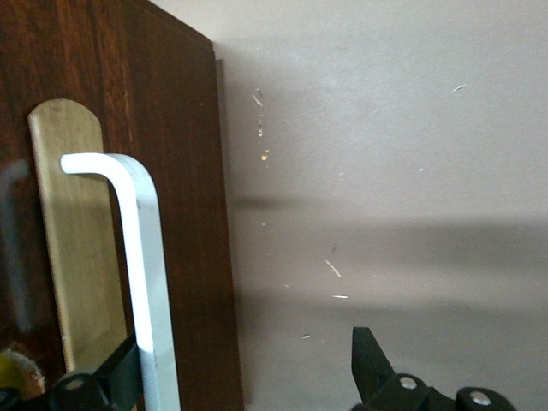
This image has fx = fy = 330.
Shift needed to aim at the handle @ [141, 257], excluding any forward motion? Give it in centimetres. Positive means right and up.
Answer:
-3.9, 4.8
